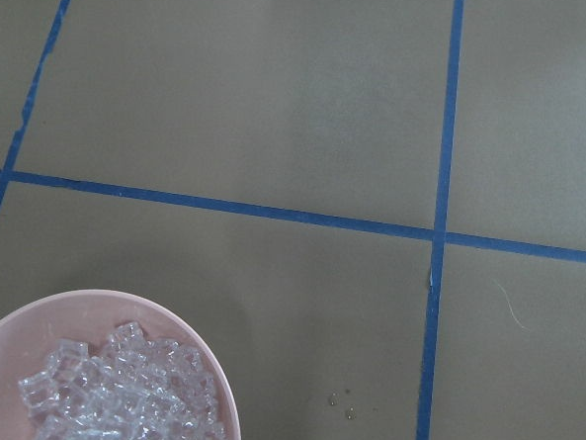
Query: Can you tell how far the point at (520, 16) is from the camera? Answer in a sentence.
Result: The depth is 0.455m.
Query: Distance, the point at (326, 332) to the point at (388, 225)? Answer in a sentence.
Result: It comes to 0.108m.
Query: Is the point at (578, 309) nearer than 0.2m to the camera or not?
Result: No
